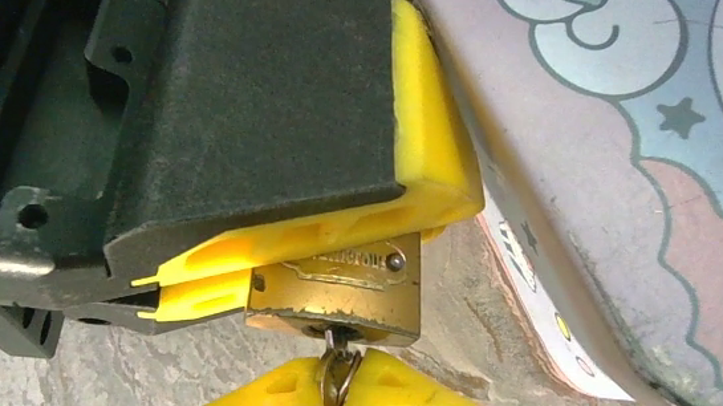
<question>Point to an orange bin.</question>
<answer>I don't see an orange bin.</answer>
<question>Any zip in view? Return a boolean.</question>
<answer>False</answer>
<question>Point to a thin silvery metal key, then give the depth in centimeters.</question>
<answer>(x=334, y=353), 9 cm</answer>
